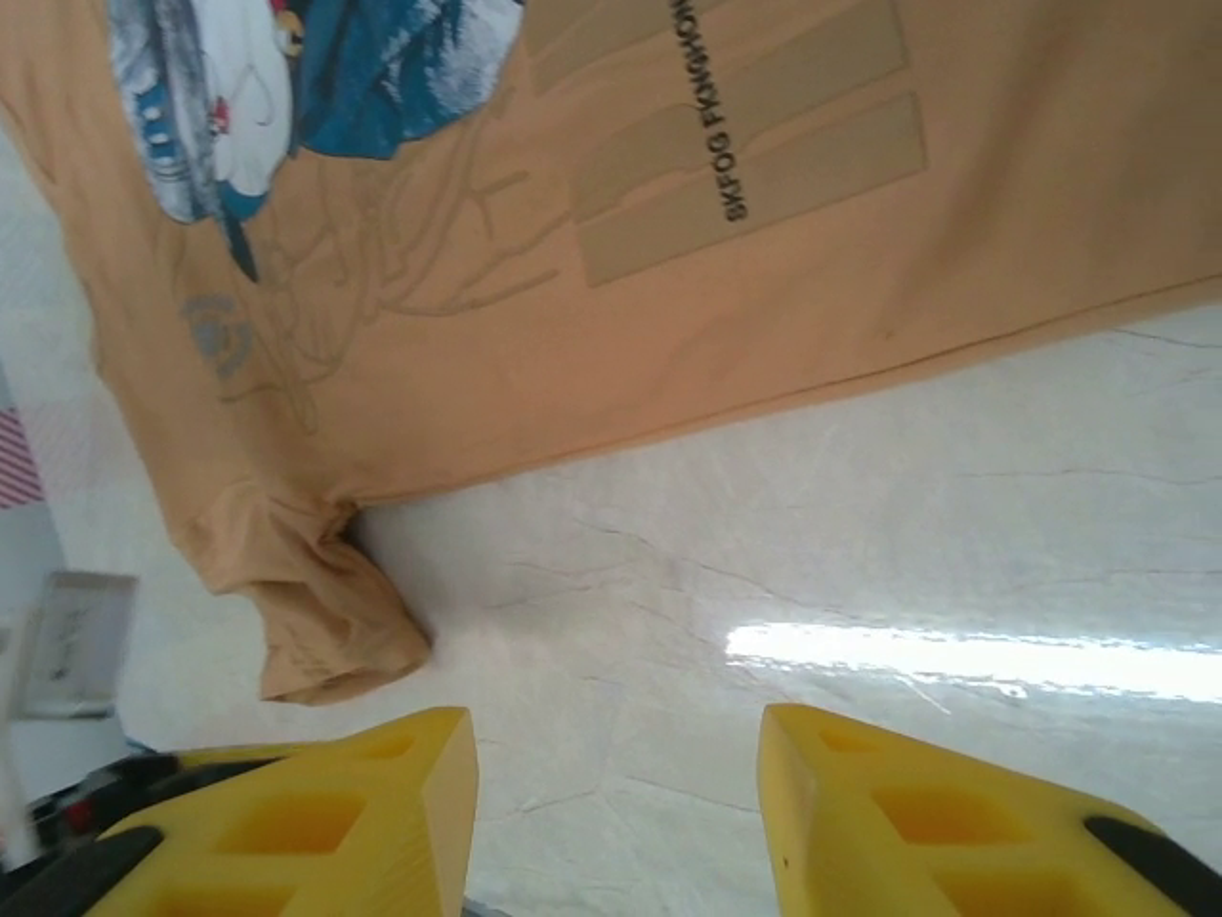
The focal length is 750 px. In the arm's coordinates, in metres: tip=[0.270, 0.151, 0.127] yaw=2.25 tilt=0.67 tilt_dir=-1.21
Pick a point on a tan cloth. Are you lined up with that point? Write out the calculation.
Tan cloth: at (961, 180)
Going straight down, the gripper lands at: (901, 501)
Offset right in the image ≈ 0.008 m
Offset up in the image ≈ 0.073 m
Image right, in the arm's axes = (cos(yaw), sin(yaw)) = (cos(2.25), sin(2.25)) = (-0.628, 0.778)
Image up, in the arm's axes = (-sin(yaw), cos(yaw)) = (-0.778, -0.628)
Move = offset right × image right + offset up × image up = 0.008 × (-0.628, 0.778) + 0.073 × (-0.778, -0.628) = (-0.062, -0.040) m
Target = tip + move = (0.270, 0.151) + (-0.062, -0.040) = (0.208, 0.111) m
Distance to move = √((-0.062)² + (-0.040)²) = 0.074 m
Lined up (within 0.02 m)? 0.074 ≥ 0.02, so no
